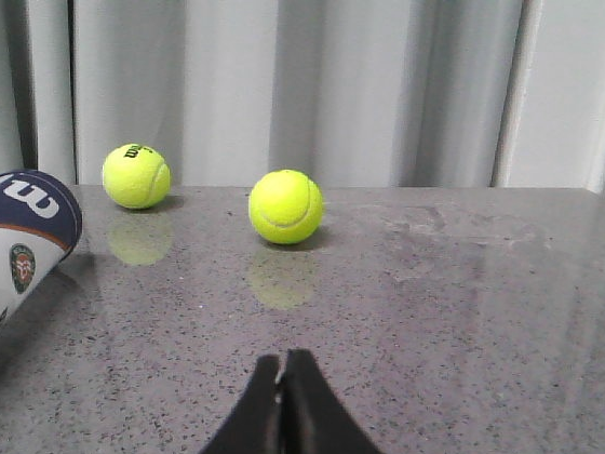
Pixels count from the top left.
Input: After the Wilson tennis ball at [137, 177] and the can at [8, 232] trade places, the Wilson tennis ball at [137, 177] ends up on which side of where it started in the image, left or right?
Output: left
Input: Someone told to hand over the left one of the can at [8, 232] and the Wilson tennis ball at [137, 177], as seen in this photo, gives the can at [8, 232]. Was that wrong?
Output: no
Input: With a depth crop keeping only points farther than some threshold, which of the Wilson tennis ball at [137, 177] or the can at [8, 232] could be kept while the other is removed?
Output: the Wilson tennis ball
